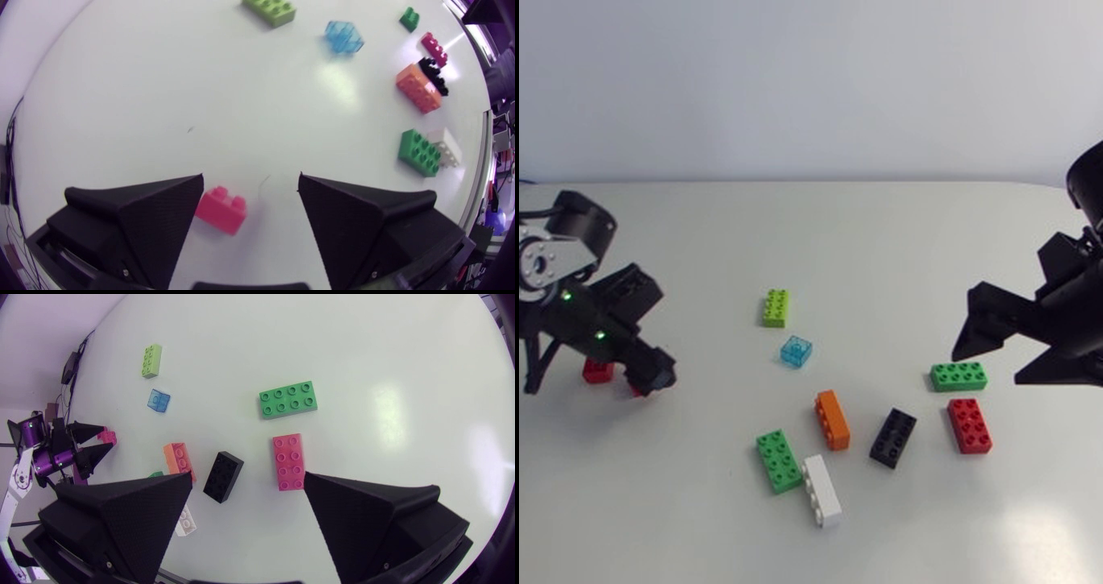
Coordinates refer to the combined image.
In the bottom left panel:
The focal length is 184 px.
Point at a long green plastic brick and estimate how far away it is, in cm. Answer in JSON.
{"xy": [287, 399], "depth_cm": 20.0}
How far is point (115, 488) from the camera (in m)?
0.05
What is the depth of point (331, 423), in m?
0.20
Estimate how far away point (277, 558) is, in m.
0.21
